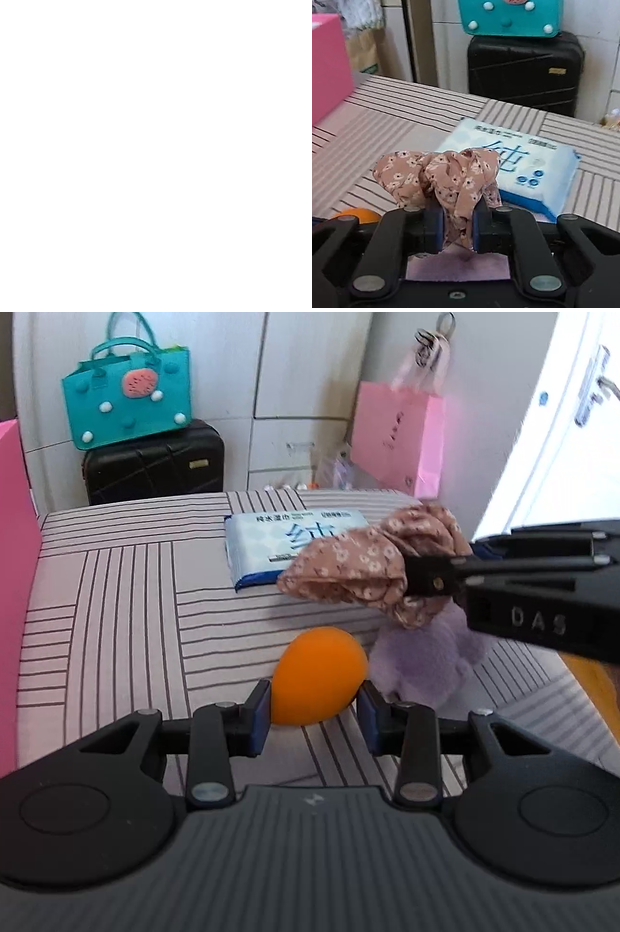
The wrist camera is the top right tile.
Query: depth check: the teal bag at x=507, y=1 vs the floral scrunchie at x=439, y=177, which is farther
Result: teal bag
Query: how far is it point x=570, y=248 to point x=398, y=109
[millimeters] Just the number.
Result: 302
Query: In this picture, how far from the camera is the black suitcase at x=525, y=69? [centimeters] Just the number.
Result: 83.8
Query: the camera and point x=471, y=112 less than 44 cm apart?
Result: Yes.
